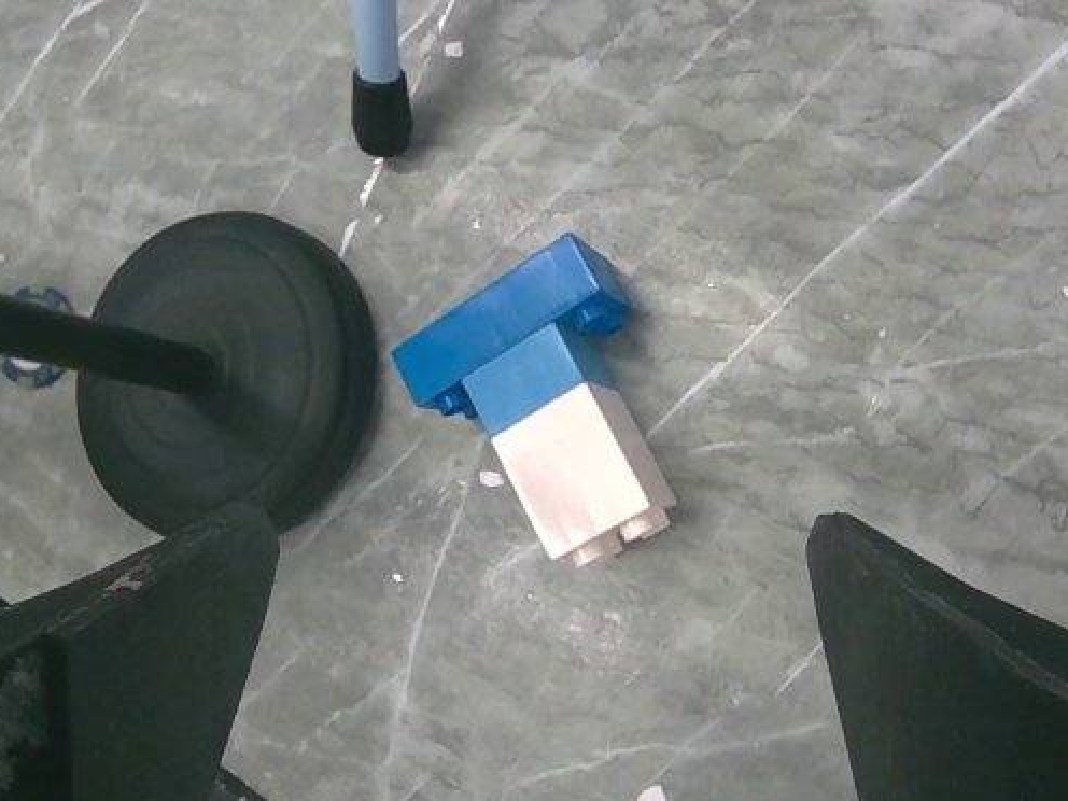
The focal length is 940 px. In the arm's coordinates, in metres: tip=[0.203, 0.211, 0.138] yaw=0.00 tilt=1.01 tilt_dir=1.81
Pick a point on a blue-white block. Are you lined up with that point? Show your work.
Blue-white block: at (550, 364)
Going straight down, the gripper lands at: (713, 514)
Gap right in the picture ≈ -0.037 m
Gap up in the picture ≈ 0.041 m
Picture right, in the arm's axes = (cos(yaw), sin(yaw)) = (cos(0.00), sin(0.00)) = (1.000, 0.000)
Picture up, in the arm's axes = (-sin(yaw), cos(yaw)) = (0.000, 1.000)
Move = gap right * picture right + gap up * picture up = -0.037 * (1.000, 0.000) + 0.041 * (0.000, 1.000) = (-0.037, 0.041) m
New position = tip + move = (0.203, 0.211) + (-0.037, 0.041) = (0.166, 0.252) m
Length of the move = sqrt((-0.037)^2 + 0.041^2) = 0.055 m
Lined up (within 0.02 m)? 0.055 >= 0.02, so no
